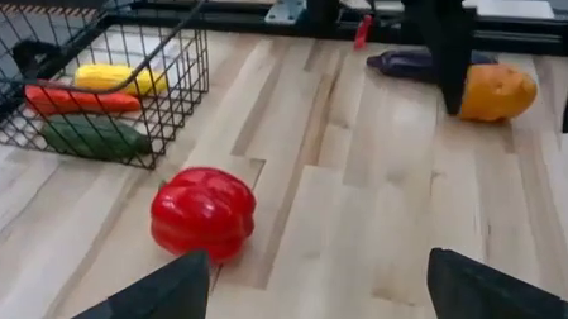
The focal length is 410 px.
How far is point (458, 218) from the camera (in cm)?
38.7
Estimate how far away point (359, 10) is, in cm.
64.8
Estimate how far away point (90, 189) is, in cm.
43.9
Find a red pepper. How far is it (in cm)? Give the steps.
Pixel: (205, 203)
Edges: (151, 202), (253, 223)
Size in pixels = √((253 − 151)² + (223 − 202)²) = 104 px
True size ≈ 8.5 cm
Depth = focal length × true size / size in pixels = 410 × 8.5 / 104 = 33.5 cm
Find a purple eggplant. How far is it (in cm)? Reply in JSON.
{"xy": [407, 63], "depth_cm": 53.5}
